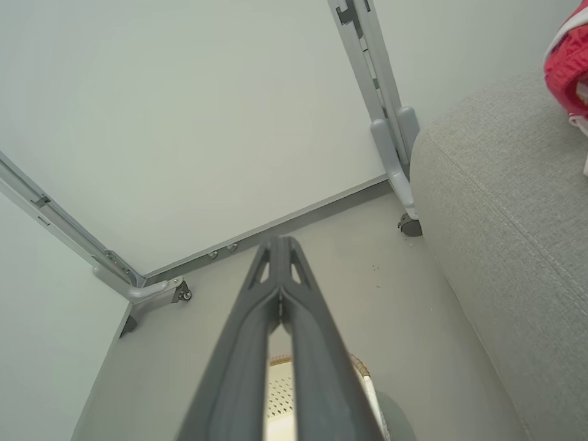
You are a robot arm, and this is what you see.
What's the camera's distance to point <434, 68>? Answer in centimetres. Estimated at 69.8 cm.
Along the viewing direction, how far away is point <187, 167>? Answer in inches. It's about 32.6 in away.
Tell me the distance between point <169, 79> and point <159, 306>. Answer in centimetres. Somewhere around 75.1 cm.
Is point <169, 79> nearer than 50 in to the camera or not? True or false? true
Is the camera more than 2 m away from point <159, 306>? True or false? false
